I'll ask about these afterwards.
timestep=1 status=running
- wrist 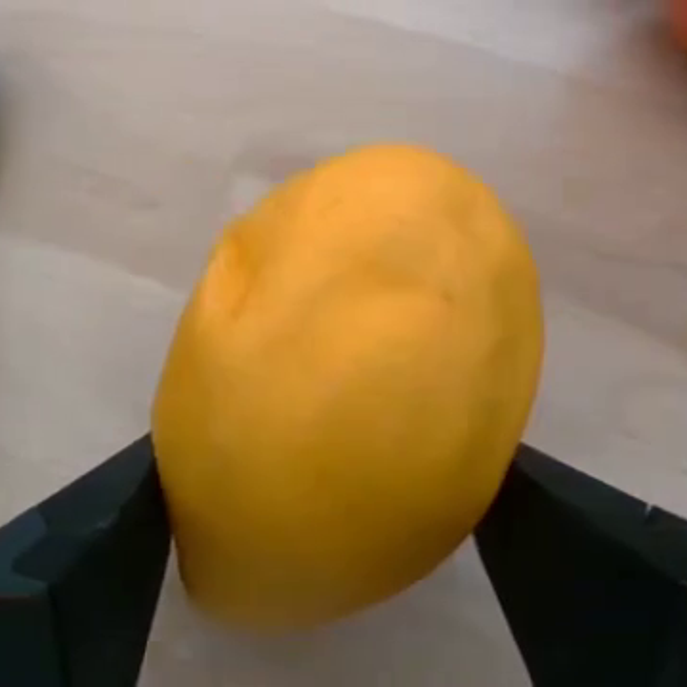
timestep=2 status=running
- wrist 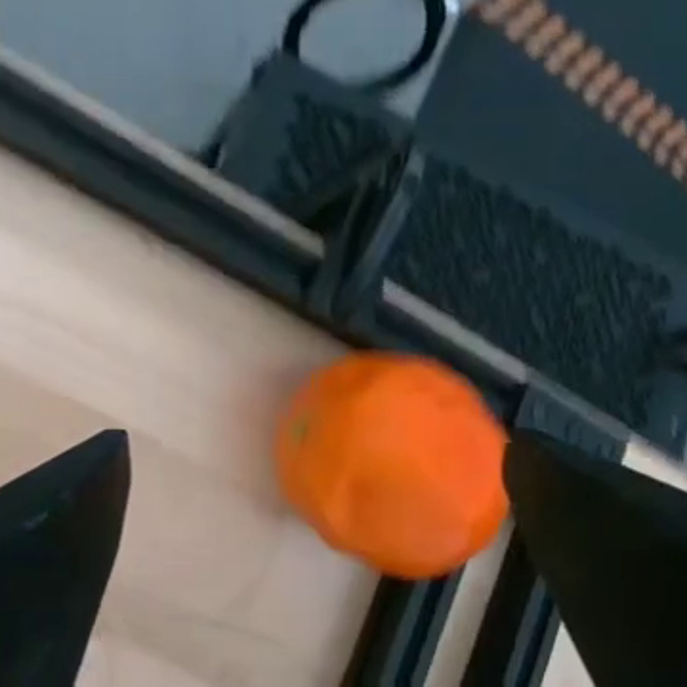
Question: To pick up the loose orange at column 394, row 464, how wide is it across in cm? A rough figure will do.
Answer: about 8 centimeters

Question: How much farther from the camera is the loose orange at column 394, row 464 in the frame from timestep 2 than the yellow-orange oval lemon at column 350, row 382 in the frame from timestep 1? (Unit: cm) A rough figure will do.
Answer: 11 centimeters

